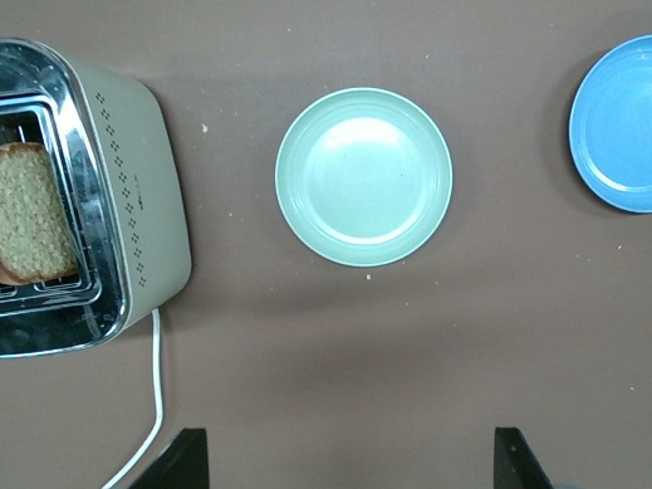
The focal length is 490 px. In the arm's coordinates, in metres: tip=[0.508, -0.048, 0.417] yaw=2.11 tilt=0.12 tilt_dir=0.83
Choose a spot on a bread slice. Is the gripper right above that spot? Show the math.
Bread slice: at (23, 229)
Spot straight below the gripper: (361, 233)
Error right in the picture ≈ -0.253 m
Error up in the picture ≈ 0.045 m
Picture right, in the arm's axes = (cos(yaw), sin(yaw)) = (cos(2.11), sin(2.11)) = (-0.513, 0.858)
Picture up, in the arm's axes = (-sin(yaw), cos(yaw)) = (-0.858, -0.513)
Move = error right × picture right + error up × picture up = -0.253 × (-0.513, 0.858) + 0.045 × (-0.858, -0.513) = (0.091, -0.240) m
Goal = tip + move = (0.508, -0.048) + (0.091, -0.240) = (0.599, -0.288) m
Length of the move = √(0.091² + (-0.240)²) = 0.257 m
Lined up (within 0.02 m)? 0.257 ≥ 0.02, so no
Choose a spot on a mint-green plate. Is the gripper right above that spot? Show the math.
Mint-green plate: at (363, 166)
Spot straight below the gripper: (361, 233)
Error right in the picture ≈ 0.005 m
Error up in the picture ≈ 0.079 m
Picture right, in the arm's axes = (cos(yaw), sin(yaw)) = (cos(2.11), sin(2.11)) = (-0.513, 0.858)
Picture up, in the arm's axes = (-sin(yaw), cos(yaw)) = (-0.858, -0.513)
Move = error right × picture right + error up × picture up = 0.005 × (-0.513, 0.858) + 0.079 × (-0.858, -0.513) = (-0.070, -0.036) m
Goal = tip + move = (0.508, -0.048) + (-0.070, -0.036) = (0.438, -0.084) m
Length of the move = √((-0.070)² + (-0.036)²) = 0.079 m
Lined up (within 0.02 m)? 0.079 ≥ 0.02, so no
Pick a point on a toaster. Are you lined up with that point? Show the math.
Toaster: at (96, 120)
Spot straight below the gripper: (361, 233)
Error right in the picture ≈ -0.209 m
Error up in the picture ≈ 0.126 m
Picture right, in the arm's axes = (cos(yaw), sin(yaw)) = (cos(2.11), sin(2.11)) = (-0.513, 0.858)
Picture up, in the arm's axes = (-sin(yaw), cos(yaw)) = (-0.858, -0.513)
Move = error right × picture right + error up × picture up = -0.209 × (-0.513, 0.858) + 0.126 × (-0.858, -0.513) = (-0.001, -0.244) m
Goal = tip + move = (0.508, -0.048) + (-0.001, -0.244) = (0.507, -0.292) m
Length of the move = √((-0.001)² + (-0.244)²) = 0.244 m
Lined up (within 0.02 m)? 0.244 ≥ 0.02, so no
